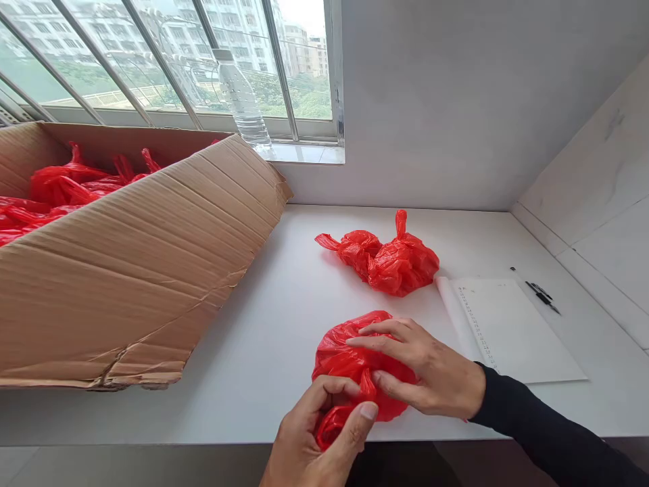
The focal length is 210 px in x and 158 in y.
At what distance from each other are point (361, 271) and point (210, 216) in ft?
0.87

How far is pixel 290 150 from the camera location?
66.8 centimetres

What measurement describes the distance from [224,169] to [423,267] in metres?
0.42

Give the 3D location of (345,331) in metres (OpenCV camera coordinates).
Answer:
(0.031, 0.170, 0.310)

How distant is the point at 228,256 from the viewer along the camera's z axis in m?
0.37

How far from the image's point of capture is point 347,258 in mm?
399

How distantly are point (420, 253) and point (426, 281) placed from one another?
7.6 centimetres

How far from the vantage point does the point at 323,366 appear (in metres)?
0.28

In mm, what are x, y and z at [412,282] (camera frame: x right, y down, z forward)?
(155, 92, 356)

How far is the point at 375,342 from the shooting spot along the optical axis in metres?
0.23

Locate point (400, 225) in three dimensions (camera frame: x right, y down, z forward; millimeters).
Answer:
(149, -48, 399)

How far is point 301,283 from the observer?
0.57m

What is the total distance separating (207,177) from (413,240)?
0.37 meters

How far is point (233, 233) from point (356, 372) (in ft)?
1.04

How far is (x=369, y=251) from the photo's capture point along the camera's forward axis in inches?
16.32

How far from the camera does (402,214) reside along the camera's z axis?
396 millimetres

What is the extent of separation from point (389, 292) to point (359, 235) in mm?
165

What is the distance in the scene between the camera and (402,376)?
241 mm
